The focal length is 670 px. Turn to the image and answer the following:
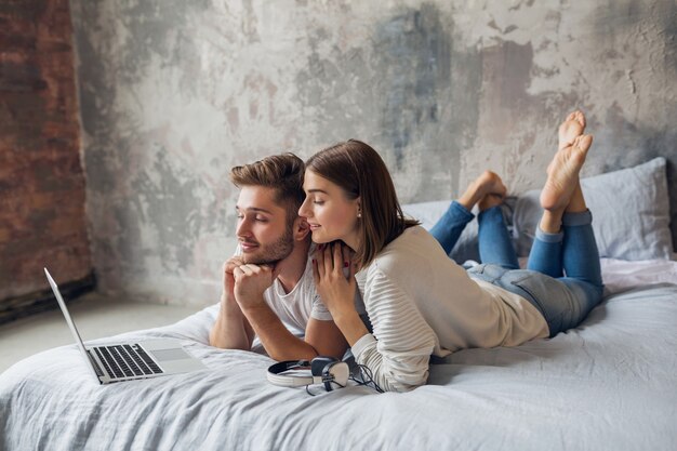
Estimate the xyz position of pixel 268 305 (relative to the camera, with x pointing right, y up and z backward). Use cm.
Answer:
(-20, -23, -193)

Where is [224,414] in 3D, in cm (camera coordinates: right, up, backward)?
(-25, -41, -146)

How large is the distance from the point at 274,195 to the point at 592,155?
1.64m

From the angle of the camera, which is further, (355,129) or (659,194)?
(355,129)

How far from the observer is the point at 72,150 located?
4.16 metres

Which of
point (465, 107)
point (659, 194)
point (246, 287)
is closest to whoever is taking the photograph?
point (246, 287)

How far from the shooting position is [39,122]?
3.91m

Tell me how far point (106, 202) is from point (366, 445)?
3.32 m

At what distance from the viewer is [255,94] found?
362 centimetres

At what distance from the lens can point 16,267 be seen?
3.84 m

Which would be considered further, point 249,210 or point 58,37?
point 58,37

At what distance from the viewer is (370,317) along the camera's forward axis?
1523 mm

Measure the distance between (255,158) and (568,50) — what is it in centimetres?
171

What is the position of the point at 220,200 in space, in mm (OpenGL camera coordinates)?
(-678, 143, -3820)

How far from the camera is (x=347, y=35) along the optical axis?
3.32 metres

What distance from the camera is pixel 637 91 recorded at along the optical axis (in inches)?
107

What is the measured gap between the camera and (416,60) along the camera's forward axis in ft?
10.4

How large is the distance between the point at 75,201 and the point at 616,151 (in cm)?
316

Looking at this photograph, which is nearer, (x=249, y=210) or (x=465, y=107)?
(x=249, y=210)

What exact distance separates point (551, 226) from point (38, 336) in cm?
265

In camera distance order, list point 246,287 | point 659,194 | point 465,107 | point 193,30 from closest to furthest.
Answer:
point 246,287
point 659,194
point 465,107
point 193,30

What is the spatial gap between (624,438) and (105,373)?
3.80ft

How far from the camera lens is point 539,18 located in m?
2.87
